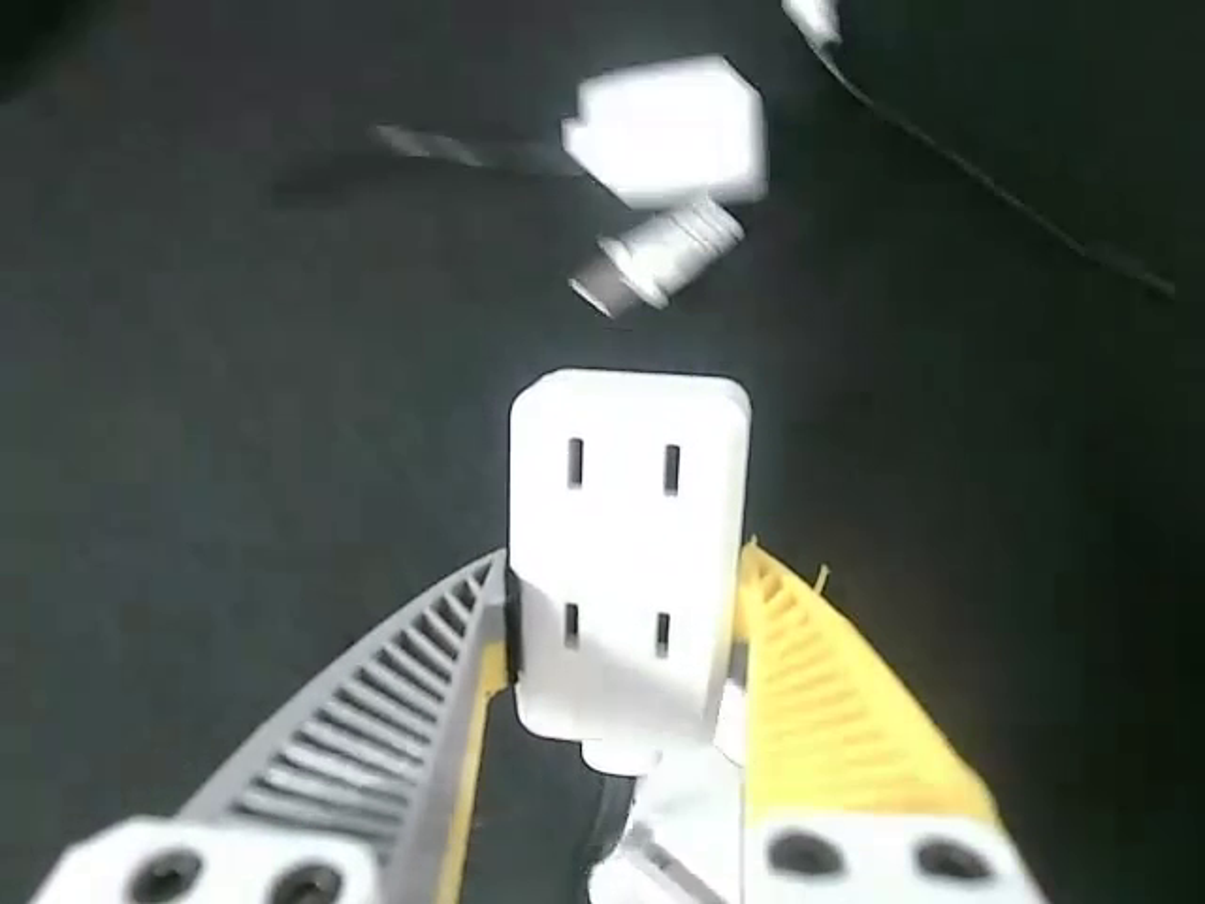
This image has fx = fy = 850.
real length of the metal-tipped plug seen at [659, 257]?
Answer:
5.2 cm.
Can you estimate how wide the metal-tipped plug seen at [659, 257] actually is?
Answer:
2.7 cm.
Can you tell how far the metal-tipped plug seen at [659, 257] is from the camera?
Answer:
29.3 cm.
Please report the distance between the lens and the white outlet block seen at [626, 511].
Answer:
12.2 cm.
